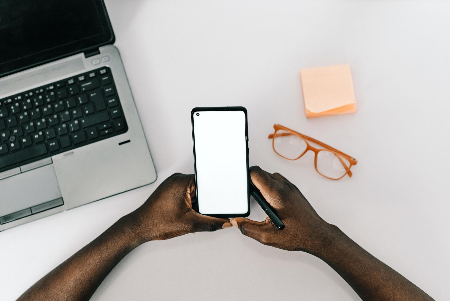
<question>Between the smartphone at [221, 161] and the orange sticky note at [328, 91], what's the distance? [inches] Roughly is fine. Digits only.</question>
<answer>8</answer>
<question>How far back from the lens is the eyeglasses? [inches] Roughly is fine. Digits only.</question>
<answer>24</answer>
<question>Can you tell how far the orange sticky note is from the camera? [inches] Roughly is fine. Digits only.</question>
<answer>24</answer>
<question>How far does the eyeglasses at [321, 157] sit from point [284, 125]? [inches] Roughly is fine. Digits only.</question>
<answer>3</answer>
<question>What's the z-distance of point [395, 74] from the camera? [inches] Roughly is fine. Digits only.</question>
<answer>25</answer>
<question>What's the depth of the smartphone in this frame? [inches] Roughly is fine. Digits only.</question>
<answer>21</answer>
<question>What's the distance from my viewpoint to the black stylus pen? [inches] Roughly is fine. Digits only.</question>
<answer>21</answer>
